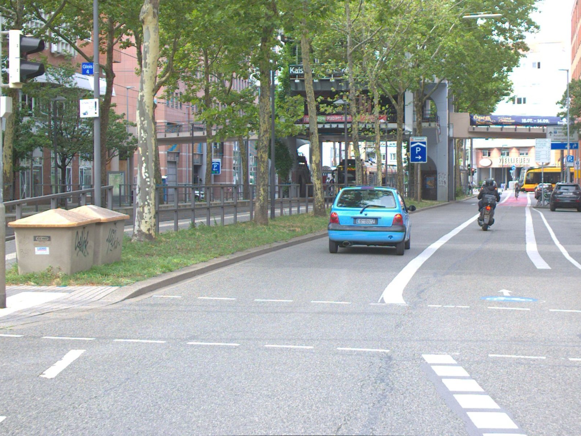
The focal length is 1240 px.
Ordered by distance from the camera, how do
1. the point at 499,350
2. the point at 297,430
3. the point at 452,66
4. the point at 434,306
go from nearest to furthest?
the point at 297,430 → the point at 499,350 → the point at 434,306 → the point at 452,66

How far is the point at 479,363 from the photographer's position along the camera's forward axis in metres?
10.7

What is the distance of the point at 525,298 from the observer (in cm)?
1639

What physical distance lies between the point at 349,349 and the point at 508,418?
3275 millimetres

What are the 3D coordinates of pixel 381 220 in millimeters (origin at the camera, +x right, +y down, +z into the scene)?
(1790, 45, 24545)

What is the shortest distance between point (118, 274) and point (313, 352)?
7.03 m

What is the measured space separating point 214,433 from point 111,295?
26.2ft

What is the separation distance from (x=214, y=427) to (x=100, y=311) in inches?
253

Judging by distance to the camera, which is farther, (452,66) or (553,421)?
(452,66)

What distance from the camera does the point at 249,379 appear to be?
9575 mm

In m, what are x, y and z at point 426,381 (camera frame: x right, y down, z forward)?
(1.05, 1.26, 9.64)

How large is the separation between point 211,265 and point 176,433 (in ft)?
41.0

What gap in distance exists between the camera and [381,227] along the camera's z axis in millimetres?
24509

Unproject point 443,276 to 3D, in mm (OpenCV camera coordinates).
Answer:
(2460, 937, 19949)

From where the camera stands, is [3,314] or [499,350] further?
[3,314]

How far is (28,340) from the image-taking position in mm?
11557

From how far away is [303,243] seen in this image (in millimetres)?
28112

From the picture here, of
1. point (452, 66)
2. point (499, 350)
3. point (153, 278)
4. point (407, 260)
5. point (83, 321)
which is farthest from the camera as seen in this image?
point (452, 66)

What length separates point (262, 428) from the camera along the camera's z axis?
25.7ft

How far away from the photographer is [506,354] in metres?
11.3

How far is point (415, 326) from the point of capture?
13.2 metres

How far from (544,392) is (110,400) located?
320 centimetres

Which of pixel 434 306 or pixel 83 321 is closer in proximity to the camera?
pixel 83 321
